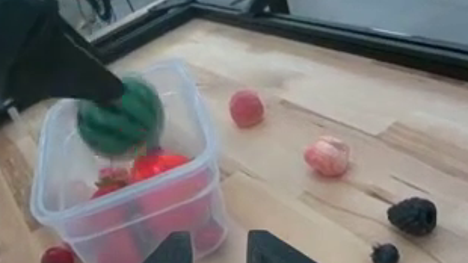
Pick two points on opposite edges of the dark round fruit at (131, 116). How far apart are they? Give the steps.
Physical size ≈ 5.7 cm
Opposite edges: (85, 140), (161, 102)
Size in pixels = √((161 − 85)² + (140 − 102)²) = 85 px
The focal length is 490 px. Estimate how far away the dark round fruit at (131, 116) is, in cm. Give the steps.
Distance from the camera = focal length × physical size ÷ size in pixels = 490 × 5.7 ÷ 85 = 32.9 cm
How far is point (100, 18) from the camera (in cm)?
149.5
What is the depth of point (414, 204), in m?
0.293
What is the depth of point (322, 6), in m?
2.847
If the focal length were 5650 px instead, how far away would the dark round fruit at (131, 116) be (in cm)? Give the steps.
Distance from the camera = focal length × physical size ÷ size in pixels = 5650 × 5.7 ÷ 85 = 378.9 cm
